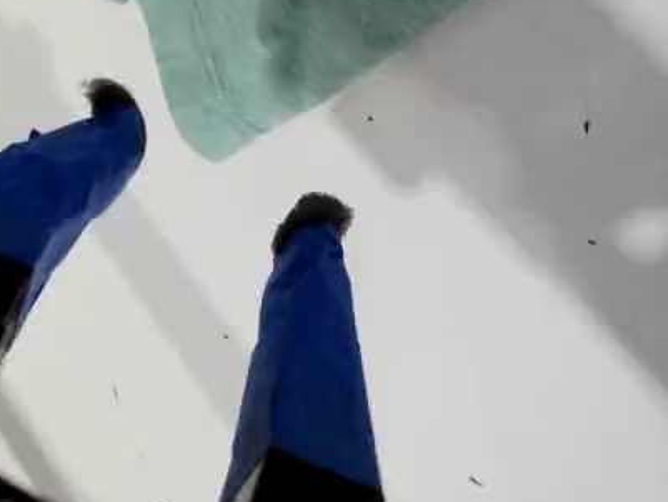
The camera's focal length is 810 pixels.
**Question:** Measure the straight-line distance from the surface at (413, 194) to the surface at (587, 341). No need to be exact. Tell me briefly.
**Answer:** Around 53 mm.

**Question:** Measure the straight-line distance from the surface at (492, 164) to the surface at (630, 222). No need to be exact. Tell me briefly.
**Answer:** Around 32 mm.

**Question:** Measure the straight-line distance from the surface at (667, 62) to the surface at (460, 30). No need to be exact. Tell me briefly.
**Answer:** Around 42 mm.

